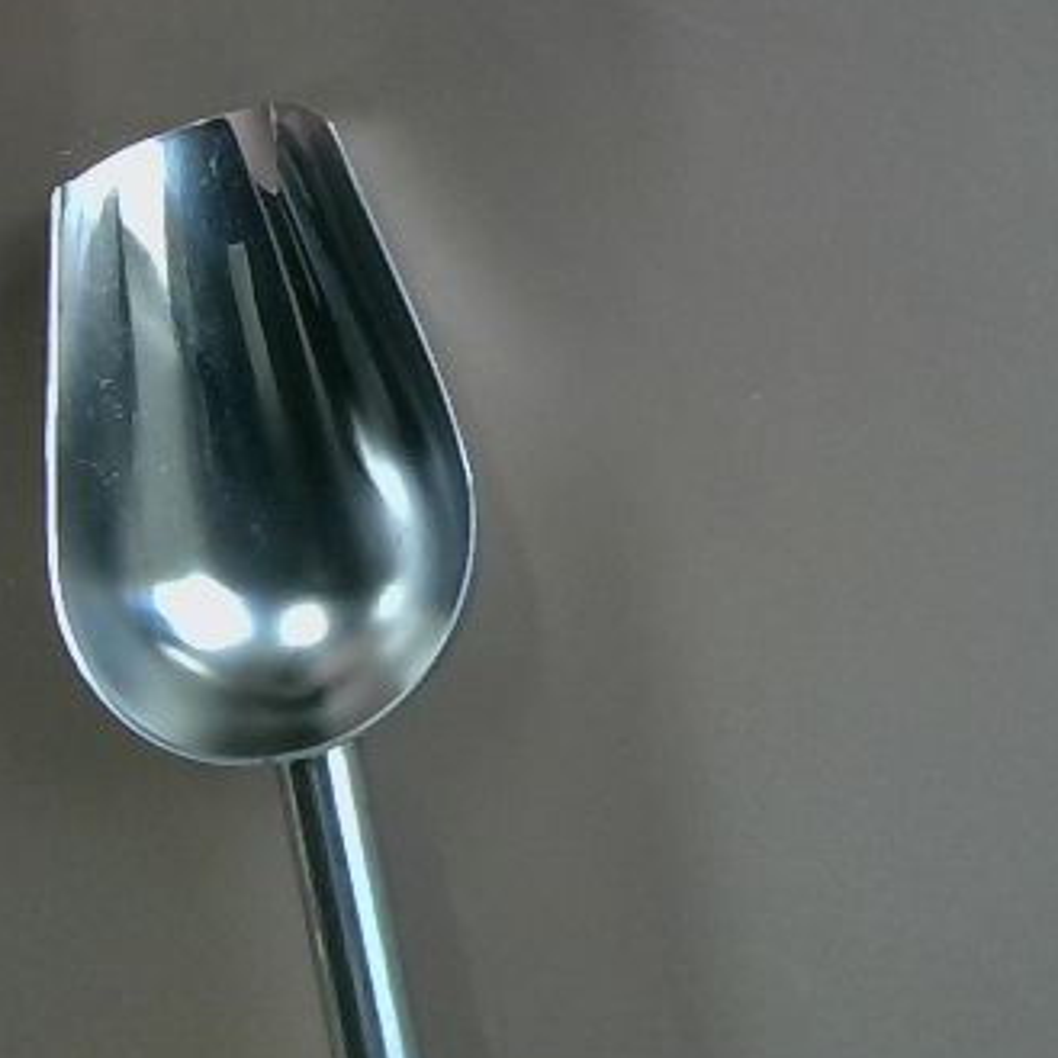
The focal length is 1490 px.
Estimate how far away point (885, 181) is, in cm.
33.8
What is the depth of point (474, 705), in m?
0.36
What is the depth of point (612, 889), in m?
0.35
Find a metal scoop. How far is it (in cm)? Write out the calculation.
Pixel: (252, 483)
Edges: (53, 601), (464, 601)
Apparent span = 464 - 53 = 411 px
Actual span ≈ 9.3 cm
Distance = focal length × actual span / apparent span = 1490 × 9.3 / 411 = 33.7 cm
